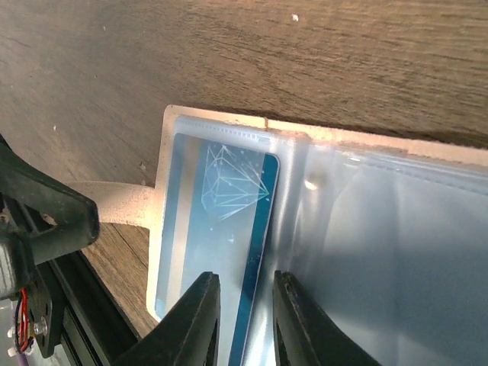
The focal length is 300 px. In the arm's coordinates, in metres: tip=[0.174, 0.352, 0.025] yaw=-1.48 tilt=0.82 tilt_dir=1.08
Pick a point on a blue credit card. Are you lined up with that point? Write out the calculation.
Blue credit card: at (221, 183)
Where the gripper would land, going straight down: (255, 287)
Offset right in the picture ~ -0.015 m
Offset up in the picture ~ 0.034 m
Picture right, in the arm's axes = (cos(yaw), sin(yaw)) = (cos(-1.48), sin(-1.48)) = (0.091, -0.996)
Picture up, in the arm's axes = (-sin(yaw), cos(yaw)) = (0.996, 0.091)
Move = offset right * picture right + offset up * picture up = -0.015 * (0.091, -0.996) + 0.034 * (0.996, 0.091) = (0.032, 0.018) m
Target = tip + move = (0.174, 0.352) + (0.032, 0.018) = (0.206, 0.370) m
Length of the move = sqrt(0.032**2 + 0.018**2) = 0.037 m
Lined up (within 0.02 m)? 0.037 >= 0.02, so no
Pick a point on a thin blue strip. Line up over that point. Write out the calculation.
Thin blue strip: at (270, 164)
Where the gripper would land, going straight down: (255, 287)
Offset right in the picture ~ 0.007 m
Offset up in the picture ~ 0.041 m
Picture right, in the arm's axes = (cos(yaw), sin(yaw)) = (cos(-1.48), sin(-1.48)) = (0.091, -0.996)
Picture up, in the arm's axes = (-sin(yaw), cos(yaw)) = (0.996, 0.091)
Move = offset right * picture right + offset up * picture up = 0.007 * (0.091, -0.996) + 0.041 * (0.996, 0.091) = (0.041, -0.003) m
Target = tip + move = (0.174, 0.352) + (0.041, -0.003) = (0.215, 0.349) m
Length of the move = sqrt(0.041**2 + (-0.003)**2) = 0.041 m
Lined up to begin with (within 0.02 m)? 0.041 >= 0.02, so no
